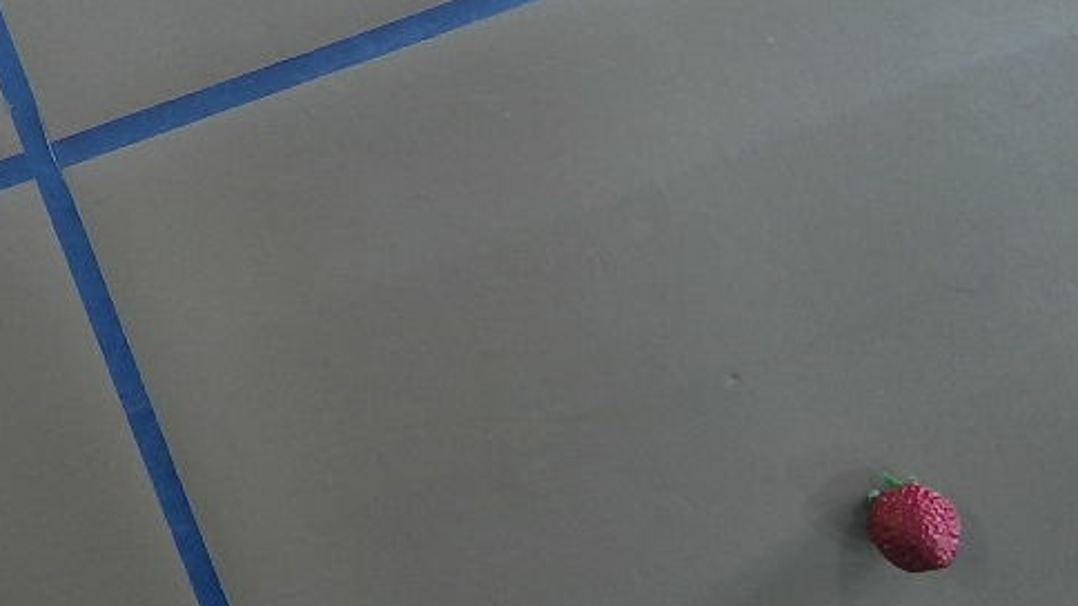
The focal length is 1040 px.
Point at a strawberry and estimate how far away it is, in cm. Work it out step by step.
Pixel: (916, 524)
Edge pixels: (894, 562), (930, 490)
Apparent span = sqrt((930 - 894)^2 + (562 - 490)^2) = 80 px
Real span: about 2.8 cm
Distance from the camera = focal length * real span / apparent span = 1040 * 2.8 / 80 = 36.4 cm
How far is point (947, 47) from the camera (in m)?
0.378
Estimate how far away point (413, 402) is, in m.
0.372
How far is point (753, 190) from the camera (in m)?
0.376
